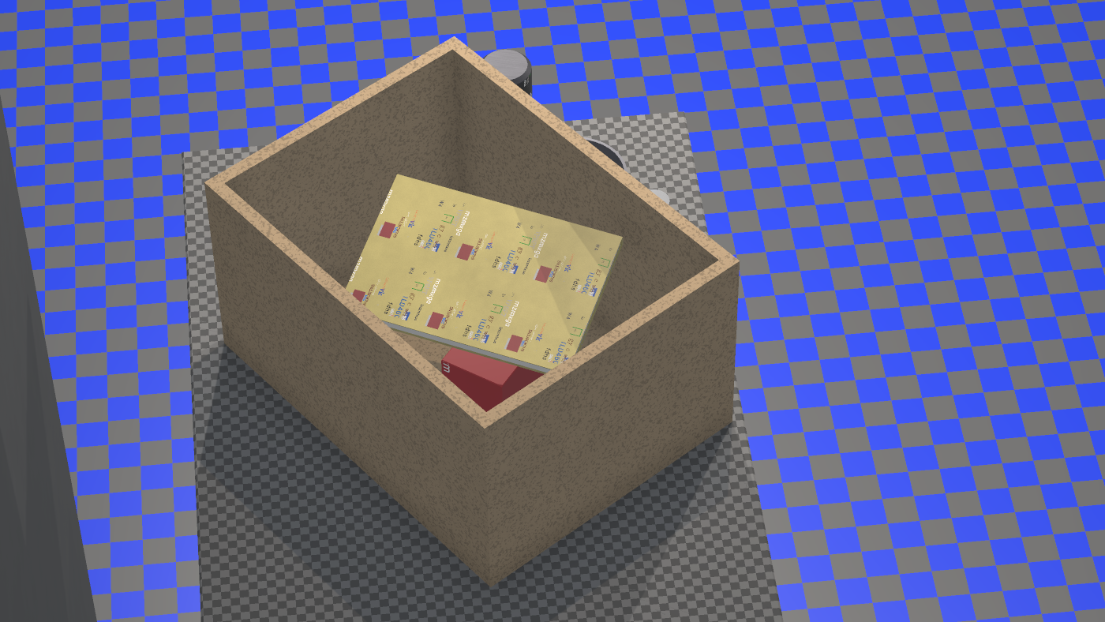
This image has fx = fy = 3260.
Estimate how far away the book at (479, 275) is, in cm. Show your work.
True span ≈ 22.5 cm
Opposite edges: (366, 242), (596, 309)
Apparent span = √((596 - 366)² + (309 - 242)²) = 240 px
Distance from the camera = focal length × true span / apparent span = 3260 × 22.5 / 240 = 305.6 cm
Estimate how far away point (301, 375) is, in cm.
305.6
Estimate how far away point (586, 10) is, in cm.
479.2
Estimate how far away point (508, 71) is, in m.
3.23
